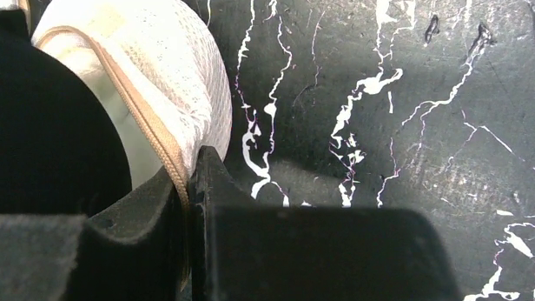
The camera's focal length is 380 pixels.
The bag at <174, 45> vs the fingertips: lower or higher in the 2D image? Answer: The bag at <174, 45> is higher in the 2D image.
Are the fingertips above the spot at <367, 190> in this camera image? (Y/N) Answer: Y.
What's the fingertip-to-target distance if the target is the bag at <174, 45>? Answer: About 4.3 cm.
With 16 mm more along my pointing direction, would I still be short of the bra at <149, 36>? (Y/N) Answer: Y
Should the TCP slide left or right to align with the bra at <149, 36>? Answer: Looks like left.
